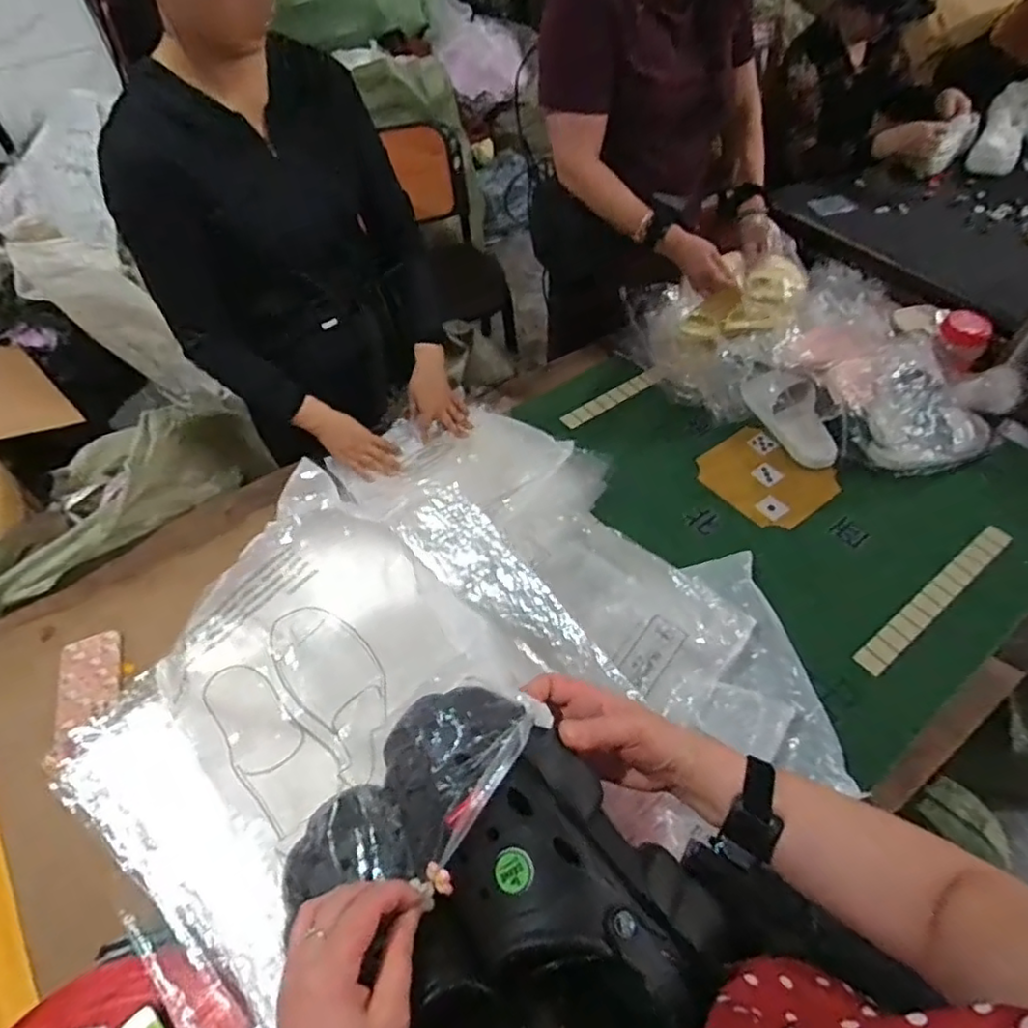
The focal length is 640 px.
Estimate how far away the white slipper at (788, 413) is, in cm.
123.0
